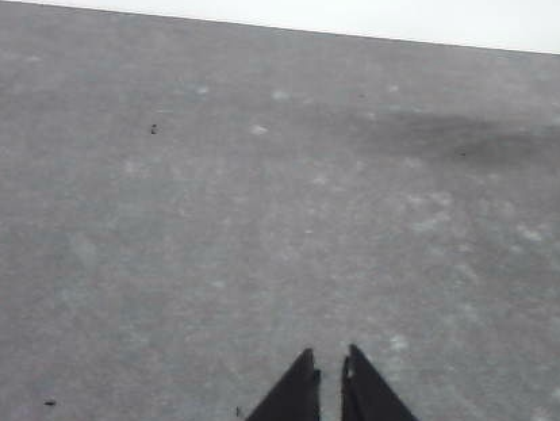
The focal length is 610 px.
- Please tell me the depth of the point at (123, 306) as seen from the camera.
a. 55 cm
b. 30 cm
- b
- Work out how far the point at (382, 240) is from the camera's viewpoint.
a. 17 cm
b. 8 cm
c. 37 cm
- c
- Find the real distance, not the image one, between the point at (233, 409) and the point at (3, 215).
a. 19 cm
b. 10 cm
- a
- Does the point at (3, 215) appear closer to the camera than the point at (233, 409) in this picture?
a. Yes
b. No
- b
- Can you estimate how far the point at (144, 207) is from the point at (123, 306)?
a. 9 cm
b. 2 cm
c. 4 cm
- a
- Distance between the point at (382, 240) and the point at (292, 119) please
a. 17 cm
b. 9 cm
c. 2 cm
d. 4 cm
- a
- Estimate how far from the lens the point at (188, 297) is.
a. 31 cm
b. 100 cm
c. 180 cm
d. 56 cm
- a
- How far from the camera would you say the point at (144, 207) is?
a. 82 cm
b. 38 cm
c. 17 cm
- b
